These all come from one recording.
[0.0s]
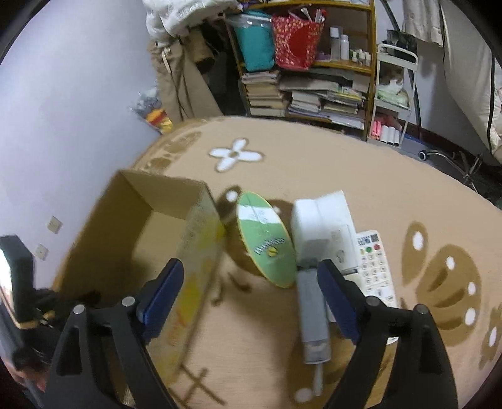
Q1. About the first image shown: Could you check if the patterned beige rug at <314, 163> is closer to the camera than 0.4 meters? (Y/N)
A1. Y

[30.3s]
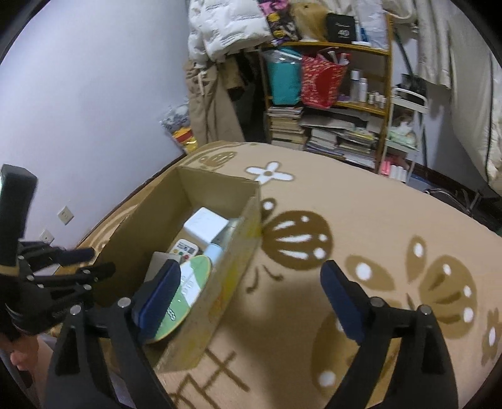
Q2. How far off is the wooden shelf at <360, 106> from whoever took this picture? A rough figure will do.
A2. 0.75 meters or so.

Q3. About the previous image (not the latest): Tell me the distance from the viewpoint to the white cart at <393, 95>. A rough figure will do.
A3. Somewhere near 0.57 meters.

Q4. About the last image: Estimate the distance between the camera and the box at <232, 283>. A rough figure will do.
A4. 0.23 meters or so.

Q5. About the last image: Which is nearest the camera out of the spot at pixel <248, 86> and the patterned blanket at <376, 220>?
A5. The nearer one is the patterned blanket at <376, 220>.

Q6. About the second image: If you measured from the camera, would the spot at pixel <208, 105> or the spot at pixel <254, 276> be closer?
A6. It's the spot at pixel <254, 276>.

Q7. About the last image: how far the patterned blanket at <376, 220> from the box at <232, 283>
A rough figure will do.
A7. I get 0.27 meters.

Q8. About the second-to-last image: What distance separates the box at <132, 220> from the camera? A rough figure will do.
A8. Its depth is about 0.25 meters.

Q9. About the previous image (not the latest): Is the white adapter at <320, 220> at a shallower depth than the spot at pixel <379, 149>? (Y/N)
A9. Y

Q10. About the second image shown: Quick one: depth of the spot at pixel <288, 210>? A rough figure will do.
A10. Maybe 0.33 meters.

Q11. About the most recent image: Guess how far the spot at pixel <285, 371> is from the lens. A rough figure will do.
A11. Maybe 0.17 meters.

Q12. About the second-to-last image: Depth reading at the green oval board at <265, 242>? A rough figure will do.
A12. Its depth is about 0.24 meters.

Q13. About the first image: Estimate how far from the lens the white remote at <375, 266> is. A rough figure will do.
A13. Around 0.18 meters.

